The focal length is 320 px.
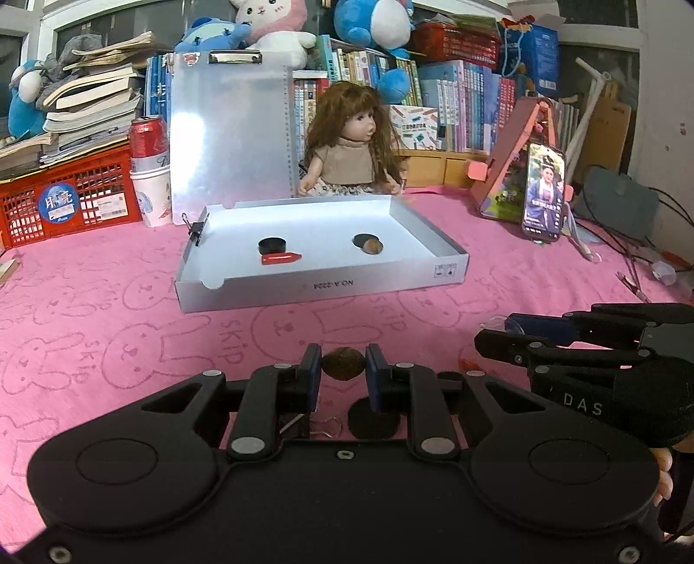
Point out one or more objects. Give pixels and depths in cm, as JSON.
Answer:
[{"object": "clipboard", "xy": [232, 130], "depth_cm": 49.9}, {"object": "brown walnut", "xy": [344, 365], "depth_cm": 14.1}, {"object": "propped phone", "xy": [545, 193], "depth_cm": 46.5}, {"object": "dark disc", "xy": [363, 239], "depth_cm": 42.3}, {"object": "black round cap", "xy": [272, 245], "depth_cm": 38.5}, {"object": "red can", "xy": [148, 139], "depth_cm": 40.1}]

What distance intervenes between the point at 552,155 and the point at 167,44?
2.389ft

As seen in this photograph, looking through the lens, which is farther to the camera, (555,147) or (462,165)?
(462,165)

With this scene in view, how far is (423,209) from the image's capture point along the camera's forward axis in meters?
0.587

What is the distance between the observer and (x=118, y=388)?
0.632 feet

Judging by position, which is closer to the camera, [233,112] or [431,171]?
[233,112]

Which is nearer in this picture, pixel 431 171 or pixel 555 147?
pixel 555 147

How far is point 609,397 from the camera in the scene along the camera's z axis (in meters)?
0.089

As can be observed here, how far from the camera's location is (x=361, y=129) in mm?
510

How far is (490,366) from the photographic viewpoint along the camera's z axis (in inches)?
9.45

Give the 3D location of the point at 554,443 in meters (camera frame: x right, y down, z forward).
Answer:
(0.045, 0.037, 0.052)

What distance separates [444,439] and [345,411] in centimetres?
15.4

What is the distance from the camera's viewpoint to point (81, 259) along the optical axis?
365 mm

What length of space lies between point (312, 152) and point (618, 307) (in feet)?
1.690

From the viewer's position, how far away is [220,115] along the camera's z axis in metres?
0.486

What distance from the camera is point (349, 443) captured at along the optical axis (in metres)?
0.062

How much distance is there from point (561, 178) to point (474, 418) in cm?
55.5

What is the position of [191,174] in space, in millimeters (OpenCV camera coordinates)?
(-254, -163, 475)
